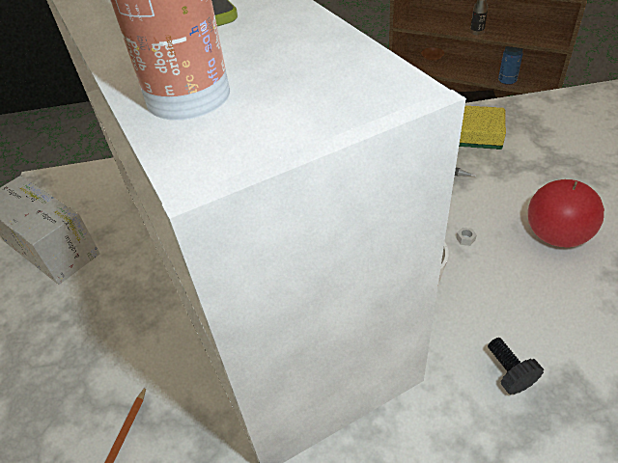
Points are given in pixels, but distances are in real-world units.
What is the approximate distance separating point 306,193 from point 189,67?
0.296ft

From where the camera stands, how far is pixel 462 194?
68.6cm

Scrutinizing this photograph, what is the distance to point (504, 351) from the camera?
1.624 ft

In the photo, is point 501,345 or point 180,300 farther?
point 180,300

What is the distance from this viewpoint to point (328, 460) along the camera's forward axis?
46.2 cm

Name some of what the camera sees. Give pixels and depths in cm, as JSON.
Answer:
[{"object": "bolt", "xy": [516, 369], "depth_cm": 46.9}, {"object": "box", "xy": [44, 230], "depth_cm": 59.6}, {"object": "nut", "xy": [465, 239], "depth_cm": 61.7}]

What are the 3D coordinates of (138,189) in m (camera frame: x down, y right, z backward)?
(-0.039, -0.158, -0.492)

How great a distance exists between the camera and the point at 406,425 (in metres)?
0.479

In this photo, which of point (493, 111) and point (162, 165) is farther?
point (493, 111)

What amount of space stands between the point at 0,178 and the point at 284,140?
7.645 feet

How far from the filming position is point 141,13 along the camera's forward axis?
0.255 meters

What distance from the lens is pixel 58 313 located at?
1.969 feet

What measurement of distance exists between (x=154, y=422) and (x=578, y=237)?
473mm

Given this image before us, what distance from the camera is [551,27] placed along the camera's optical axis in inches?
78.32

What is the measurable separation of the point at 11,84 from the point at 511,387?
8.806 feet

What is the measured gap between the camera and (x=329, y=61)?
0.331 meters

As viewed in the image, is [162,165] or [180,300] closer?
[162,165]

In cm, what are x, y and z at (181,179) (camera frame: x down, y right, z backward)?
(-2.5, -6.3, -26.0)
